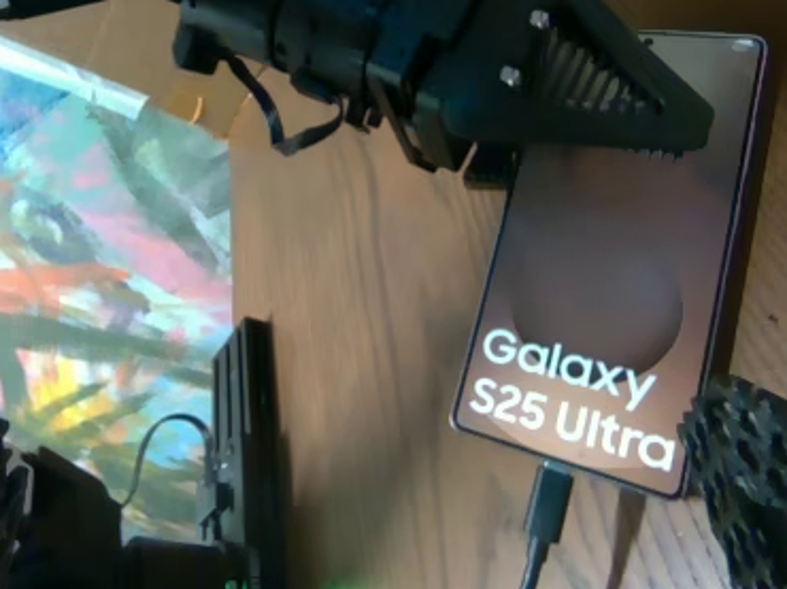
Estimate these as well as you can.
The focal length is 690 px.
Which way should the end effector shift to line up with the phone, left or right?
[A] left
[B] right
[B]
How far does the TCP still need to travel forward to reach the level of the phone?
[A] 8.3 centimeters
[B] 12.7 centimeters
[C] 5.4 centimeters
[B]
